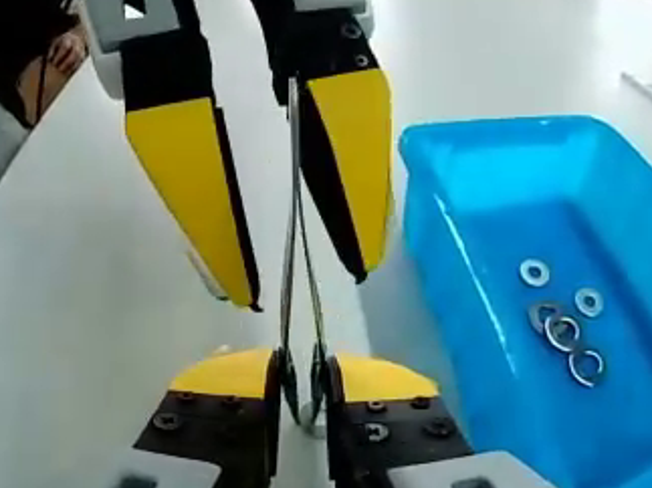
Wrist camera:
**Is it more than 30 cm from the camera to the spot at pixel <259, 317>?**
no

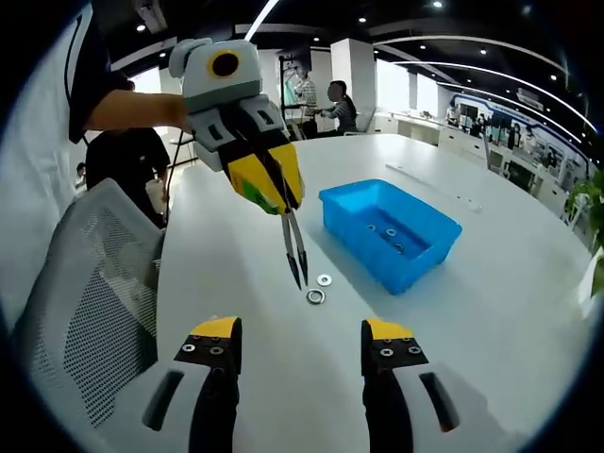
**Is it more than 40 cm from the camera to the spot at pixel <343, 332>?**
no

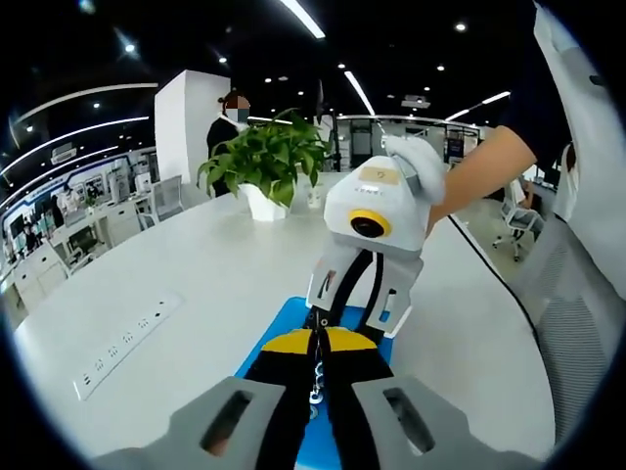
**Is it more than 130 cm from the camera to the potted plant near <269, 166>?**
no

